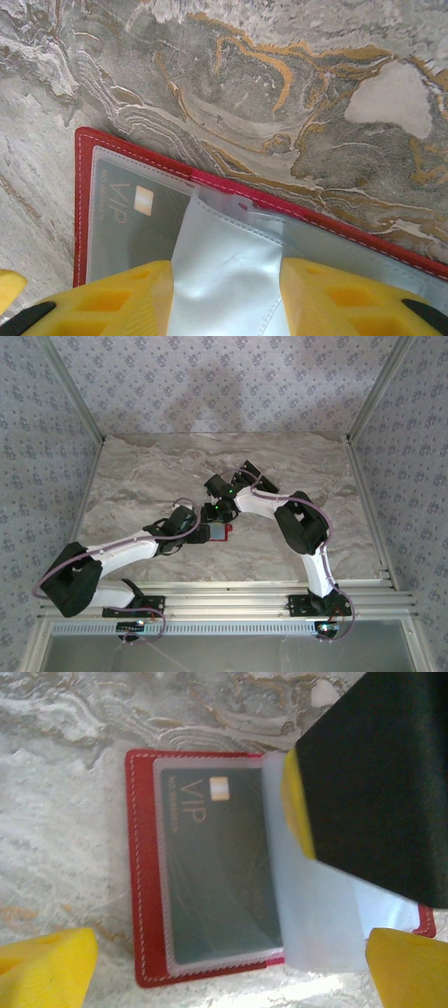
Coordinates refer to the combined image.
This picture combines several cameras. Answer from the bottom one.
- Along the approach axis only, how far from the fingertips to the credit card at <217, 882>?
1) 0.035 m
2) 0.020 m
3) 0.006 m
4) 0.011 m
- 1) 0.035 m
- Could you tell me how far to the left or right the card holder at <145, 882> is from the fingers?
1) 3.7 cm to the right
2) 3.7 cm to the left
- 2) 3.7 cm to the left
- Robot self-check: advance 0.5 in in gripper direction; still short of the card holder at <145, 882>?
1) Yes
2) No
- 1) Yes
